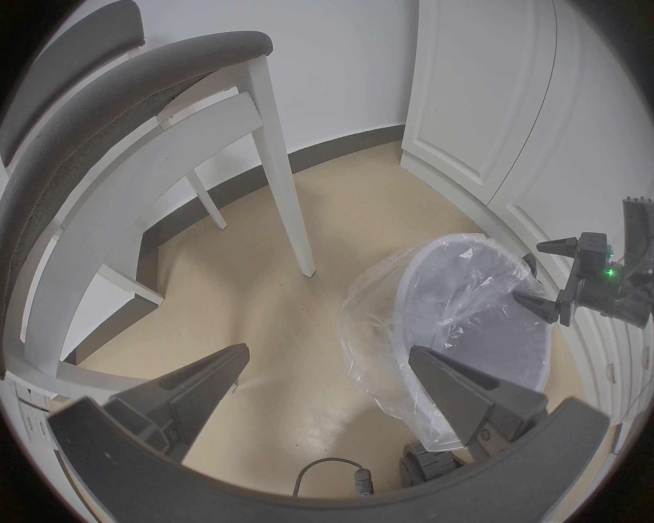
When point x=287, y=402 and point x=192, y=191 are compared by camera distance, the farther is point x=192, y=191.
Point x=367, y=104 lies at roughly 58.4 cm from the camera.
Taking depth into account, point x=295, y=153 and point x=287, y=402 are 79.4 cm apart.
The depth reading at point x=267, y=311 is 40.4 cm.
